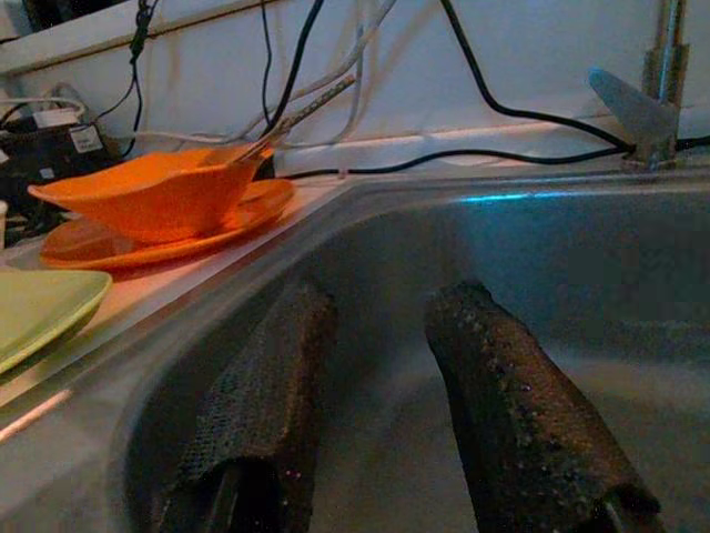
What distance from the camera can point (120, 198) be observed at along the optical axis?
29.0 cm

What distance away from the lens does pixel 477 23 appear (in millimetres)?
380

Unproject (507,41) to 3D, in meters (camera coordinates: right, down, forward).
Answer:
(0.129, -0.185, 0.377)

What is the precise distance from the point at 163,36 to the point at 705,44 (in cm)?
54.2

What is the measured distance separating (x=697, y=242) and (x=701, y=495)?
16.5 cm

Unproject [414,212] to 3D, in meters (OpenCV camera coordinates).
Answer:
(0.049, -0.038, 0.367)

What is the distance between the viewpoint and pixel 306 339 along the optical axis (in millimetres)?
75

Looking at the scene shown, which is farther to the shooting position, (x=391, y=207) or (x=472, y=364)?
(x=391, y=207)

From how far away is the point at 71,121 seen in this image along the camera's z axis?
1.917ft

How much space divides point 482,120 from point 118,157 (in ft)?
1.638

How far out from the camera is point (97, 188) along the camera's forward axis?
0.385m

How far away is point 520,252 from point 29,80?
0.763 metres

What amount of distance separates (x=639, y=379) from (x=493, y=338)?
348mm

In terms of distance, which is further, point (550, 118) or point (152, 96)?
point (152, 96)

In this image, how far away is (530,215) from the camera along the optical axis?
346mm

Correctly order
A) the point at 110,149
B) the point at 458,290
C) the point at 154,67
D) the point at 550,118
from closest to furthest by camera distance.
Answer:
the point at 458,290, the point at 550,118, the point at 154,67, the point at 110,149

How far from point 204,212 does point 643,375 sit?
14.34 inches

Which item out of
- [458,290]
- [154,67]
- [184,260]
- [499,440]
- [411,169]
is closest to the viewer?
[499,440]

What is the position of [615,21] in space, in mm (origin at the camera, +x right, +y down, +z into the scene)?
(201, -184, 343)

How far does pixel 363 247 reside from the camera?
0.351 metres

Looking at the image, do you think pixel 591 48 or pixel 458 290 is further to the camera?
pixel 591 48

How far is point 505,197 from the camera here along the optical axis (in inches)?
13.82

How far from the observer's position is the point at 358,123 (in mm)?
464
